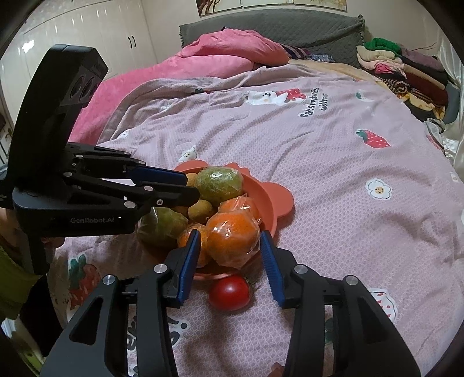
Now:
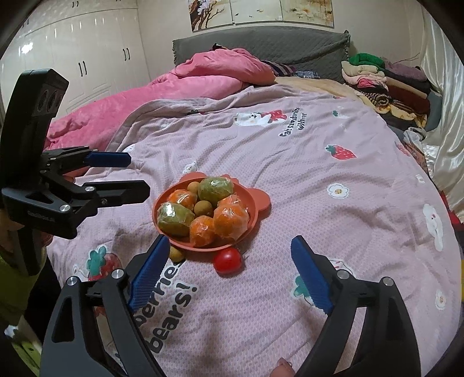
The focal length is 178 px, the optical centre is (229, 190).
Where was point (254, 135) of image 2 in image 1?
[269, 115]
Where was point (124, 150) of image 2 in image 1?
[118, 137]
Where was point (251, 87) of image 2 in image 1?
[263, 67]
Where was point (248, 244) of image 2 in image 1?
[262, 268]
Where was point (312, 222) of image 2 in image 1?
[351, 235]
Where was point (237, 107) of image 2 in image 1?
[248, 86]
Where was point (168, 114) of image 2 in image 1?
[169, 95]
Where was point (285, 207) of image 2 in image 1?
[313, 210]
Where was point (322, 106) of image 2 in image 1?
[343, 87]
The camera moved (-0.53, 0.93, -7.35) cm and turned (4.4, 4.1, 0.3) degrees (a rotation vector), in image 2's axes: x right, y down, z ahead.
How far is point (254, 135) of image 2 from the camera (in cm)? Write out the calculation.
Match in image 1: (269, 115)
Lens distortion: too large to triangulate
Depth ≈ 39.3 cm
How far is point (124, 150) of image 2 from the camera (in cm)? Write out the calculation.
Match in image 1: (118, 137)
Lens distortion: too large to triangulate
Depth ≈ 41.3 cm
